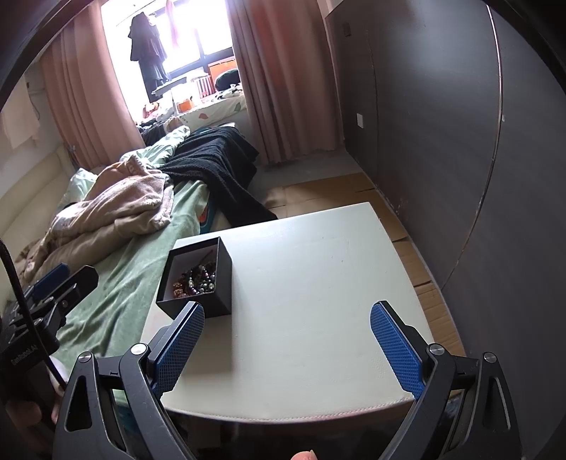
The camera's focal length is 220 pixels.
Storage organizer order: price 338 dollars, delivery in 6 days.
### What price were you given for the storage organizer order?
The price given is 338 dollars.

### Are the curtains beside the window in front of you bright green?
No, the curtains are a dusty pink.

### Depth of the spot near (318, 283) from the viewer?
12.0 inches.

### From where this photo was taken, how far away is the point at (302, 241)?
14.6 inches.

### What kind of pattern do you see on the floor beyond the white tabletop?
Wood-look planks with dark seams

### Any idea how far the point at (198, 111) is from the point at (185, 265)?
60.8 inches.

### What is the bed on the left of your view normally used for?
It is normally used for sleeping or resting on.

